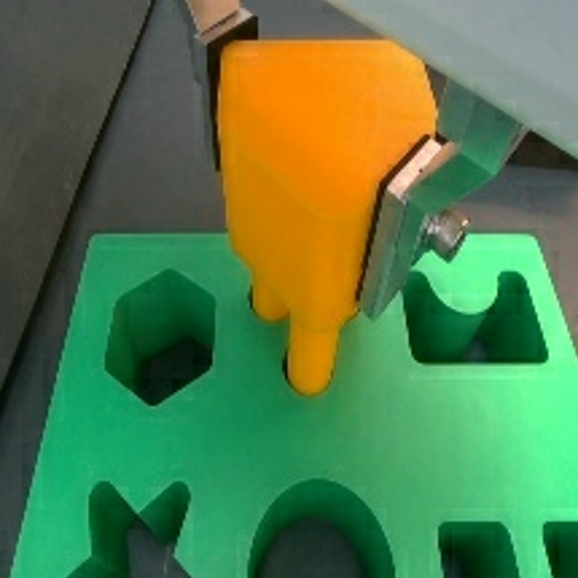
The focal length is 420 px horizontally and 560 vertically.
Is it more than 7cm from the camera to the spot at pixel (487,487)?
yes
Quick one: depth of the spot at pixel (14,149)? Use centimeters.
around 25.3cm
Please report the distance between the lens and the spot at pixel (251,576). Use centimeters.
around 16.4cm
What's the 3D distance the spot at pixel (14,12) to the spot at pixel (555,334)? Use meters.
around 0.352m
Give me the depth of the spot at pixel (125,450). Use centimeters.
around 16.6cm
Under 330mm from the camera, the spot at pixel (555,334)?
yes
